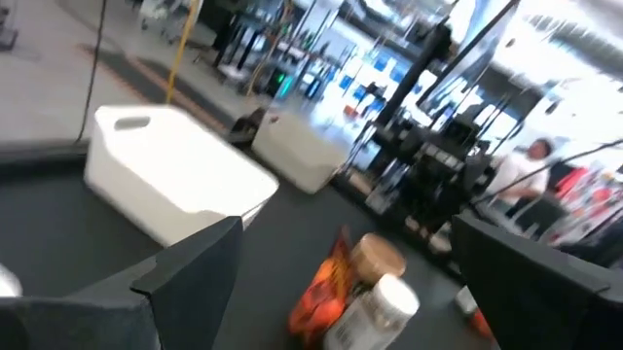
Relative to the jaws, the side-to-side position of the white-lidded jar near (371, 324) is 1.7 inches to the right.
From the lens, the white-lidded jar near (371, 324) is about 11.9 inches away.
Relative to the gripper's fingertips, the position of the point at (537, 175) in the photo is higher.
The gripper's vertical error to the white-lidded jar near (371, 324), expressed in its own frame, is 7.1 inches down.
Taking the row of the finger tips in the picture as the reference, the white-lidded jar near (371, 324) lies below it.
